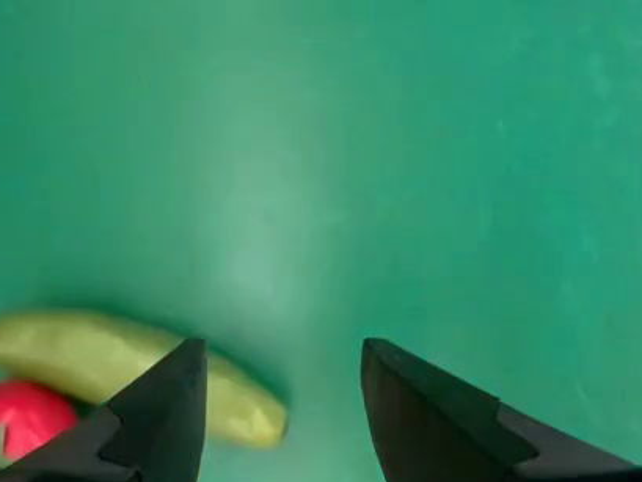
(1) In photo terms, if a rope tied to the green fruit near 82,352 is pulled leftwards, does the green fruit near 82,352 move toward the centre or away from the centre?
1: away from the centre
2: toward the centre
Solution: 1
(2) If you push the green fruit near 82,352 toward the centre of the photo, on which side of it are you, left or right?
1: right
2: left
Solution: 2
